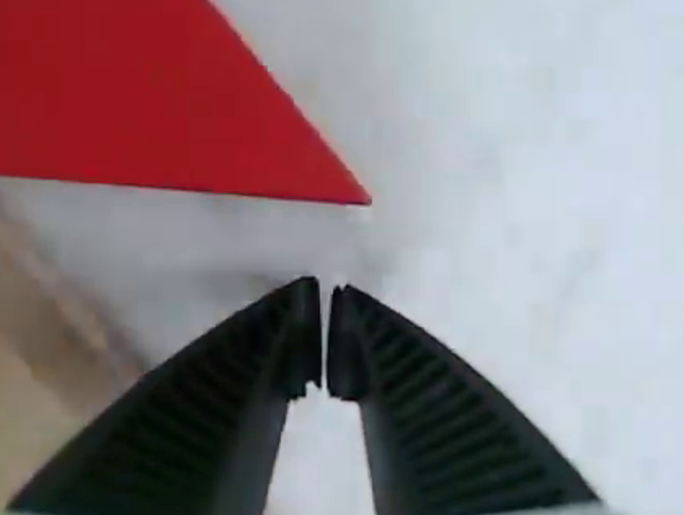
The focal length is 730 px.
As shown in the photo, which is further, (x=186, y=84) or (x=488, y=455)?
(x=186, y=84)

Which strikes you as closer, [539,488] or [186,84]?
[539,488]

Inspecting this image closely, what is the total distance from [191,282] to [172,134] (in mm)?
25

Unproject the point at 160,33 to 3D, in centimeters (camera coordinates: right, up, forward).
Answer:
(-2.9, 3.6, 11.7)

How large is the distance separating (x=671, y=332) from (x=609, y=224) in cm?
2.4

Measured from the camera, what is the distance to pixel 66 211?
0.395 ft

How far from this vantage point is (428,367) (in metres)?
0.107

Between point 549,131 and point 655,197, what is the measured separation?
2.3 cm

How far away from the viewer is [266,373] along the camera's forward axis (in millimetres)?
107

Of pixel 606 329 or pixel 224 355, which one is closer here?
pixel 224 355

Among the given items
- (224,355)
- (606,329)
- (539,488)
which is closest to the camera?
(539,488)

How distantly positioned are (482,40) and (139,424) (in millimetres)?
80

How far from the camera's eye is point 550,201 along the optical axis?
0.128m

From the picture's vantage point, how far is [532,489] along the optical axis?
0.086 meters

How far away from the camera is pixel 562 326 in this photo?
0.433ft

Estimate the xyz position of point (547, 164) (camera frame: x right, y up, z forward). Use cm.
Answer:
(3.6, 1.6, 12.6)

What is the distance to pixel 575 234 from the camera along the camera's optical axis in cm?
12.9

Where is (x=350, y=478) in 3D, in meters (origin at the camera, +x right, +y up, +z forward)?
(0.002, -0.039, 0.133)

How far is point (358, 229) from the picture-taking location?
0.412 ft

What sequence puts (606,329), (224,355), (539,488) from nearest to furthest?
(539,488) → (224,355) → (606,329)

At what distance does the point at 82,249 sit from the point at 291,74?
1.75 inches

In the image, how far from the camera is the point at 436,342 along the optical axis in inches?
4.38

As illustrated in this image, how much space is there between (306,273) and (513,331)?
0.039 metres
